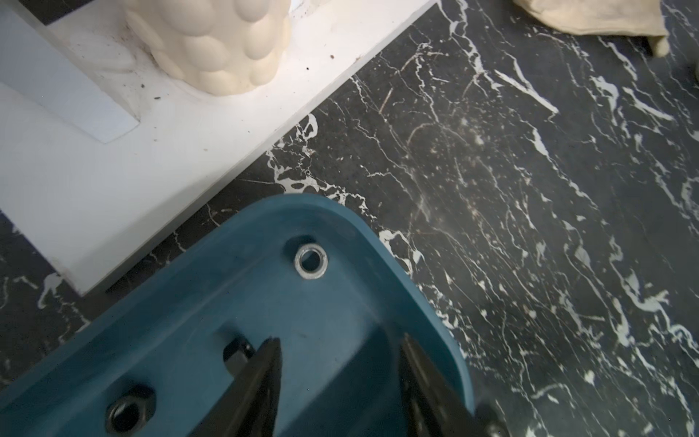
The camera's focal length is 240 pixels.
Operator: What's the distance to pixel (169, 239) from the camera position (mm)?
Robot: 171 mm
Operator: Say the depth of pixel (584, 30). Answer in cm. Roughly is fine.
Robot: 28 cm
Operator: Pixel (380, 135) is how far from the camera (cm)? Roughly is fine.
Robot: 21 cm
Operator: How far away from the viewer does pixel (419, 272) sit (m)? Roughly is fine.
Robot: 0.20 m
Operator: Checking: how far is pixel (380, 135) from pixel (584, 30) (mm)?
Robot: 279 mm
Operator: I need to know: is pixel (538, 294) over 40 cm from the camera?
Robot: No
